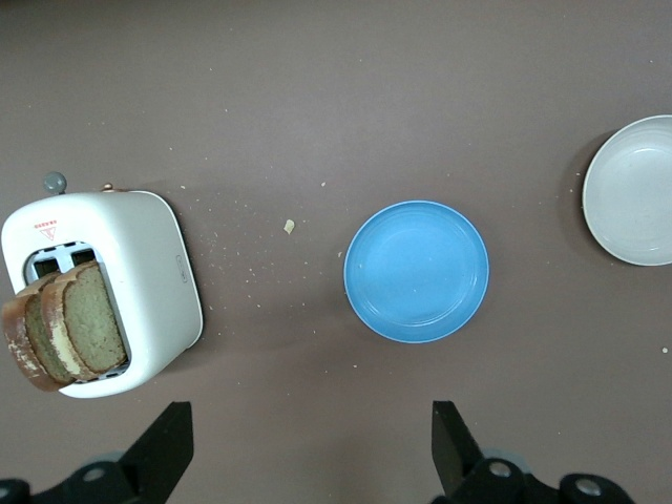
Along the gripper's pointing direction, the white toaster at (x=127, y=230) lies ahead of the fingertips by 28 cm.
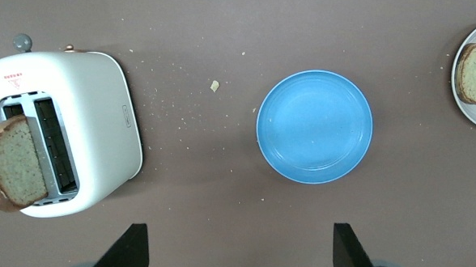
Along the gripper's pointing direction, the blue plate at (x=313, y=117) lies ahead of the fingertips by 39 cm.
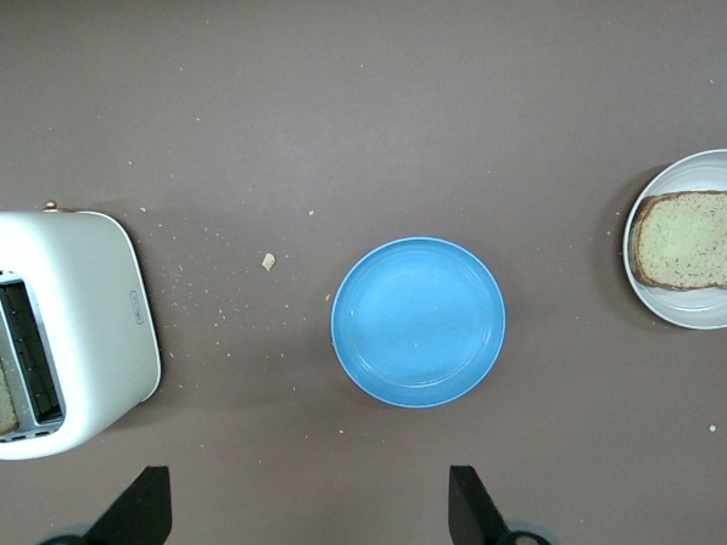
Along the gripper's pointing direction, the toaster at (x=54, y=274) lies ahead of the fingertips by 24 cm.
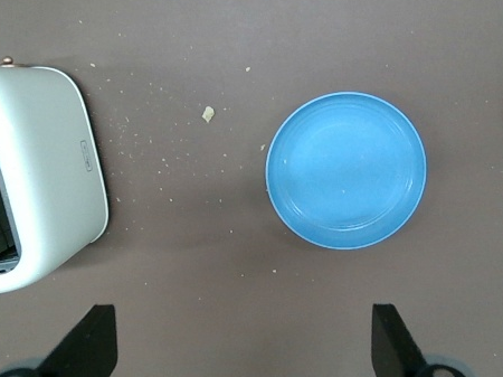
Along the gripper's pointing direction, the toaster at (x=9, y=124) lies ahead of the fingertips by 24 cm.
